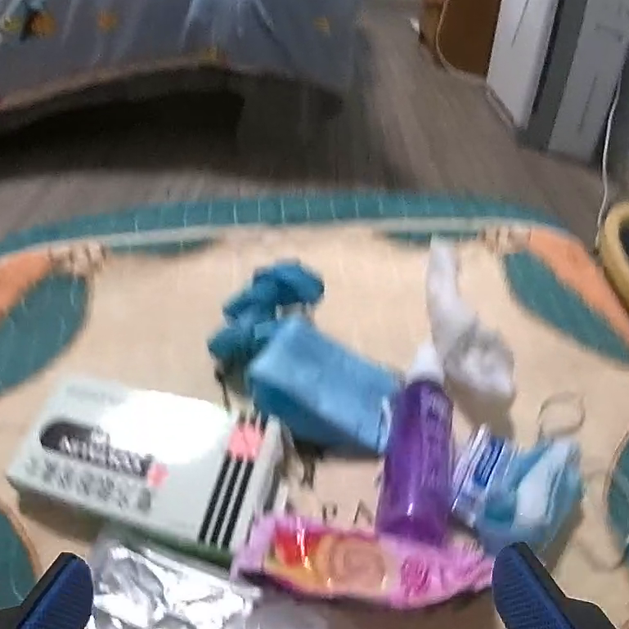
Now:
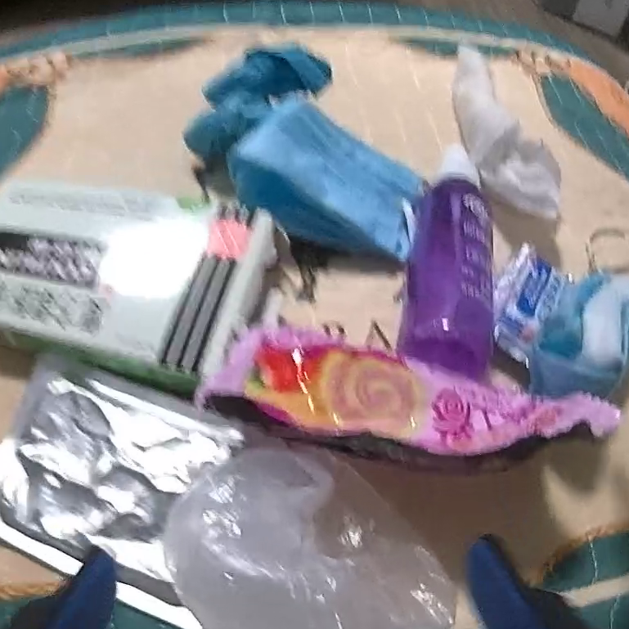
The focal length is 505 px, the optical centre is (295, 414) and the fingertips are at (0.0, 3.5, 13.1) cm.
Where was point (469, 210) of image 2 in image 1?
[432, 411]
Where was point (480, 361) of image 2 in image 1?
[437, 533]
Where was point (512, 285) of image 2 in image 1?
[469, 464]
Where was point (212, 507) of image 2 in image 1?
out of view
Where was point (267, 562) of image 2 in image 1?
out of view
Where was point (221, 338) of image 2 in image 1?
[244, 521]
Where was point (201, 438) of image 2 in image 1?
[232, 595]
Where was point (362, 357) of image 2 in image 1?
[347, 538]
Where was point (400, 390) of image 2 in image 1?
[375, 561]
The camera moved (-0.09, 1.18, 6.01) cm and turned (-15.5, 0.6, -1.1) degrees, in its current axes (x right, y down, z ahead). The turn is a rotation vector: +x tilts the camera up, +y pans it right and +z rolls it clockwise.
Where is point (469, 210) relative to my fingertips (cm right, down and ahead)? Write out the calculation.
Match in image 1: (432, 411)
Lens distortion: too large to triangulate
Depth: about 17.1 cm
Right of the camera: about 6.6 cm
Down from the camera: about -7.7 cm
From the fingertips = (right, down, depth) - fingertips = (6.6, -7.7, 17.1) - (0.0, 3.5, 13.1) = (6.6, -11.2, 4.0) cm
Between the fingers? no
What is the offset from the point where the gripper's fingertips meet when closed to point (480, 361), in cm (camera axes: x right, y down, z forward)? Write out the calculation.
Match in image 1: (437, 533)
Lens distortion: small
Corrected for the turn = (437, 533) rotated by (15.5, -0.6, 1.1) degrees = (427, 397)
Shift in x = 427 - 480 = -53 px
Pixels from centre = 427 - 295 = 132 px
Depth = (focal length * move right - pixels from centre * move ahead) / shift = (505 * (-0.09) - 132 * 6.01) / (-53) = (-45.45 - 793.32) / (-53) = -838.77 / (-53) = 15.8 cm
Right of the camera: about 6.1 cm
Down from the camera: about -1.7 cm
From the fingertips = (right, down, depth) - fingertips = (6.1, -1.7, 15.8) - (0.0, 3.5, 13.1) = (6.1, -5.2, 2.7) cm
Between the fingers? no
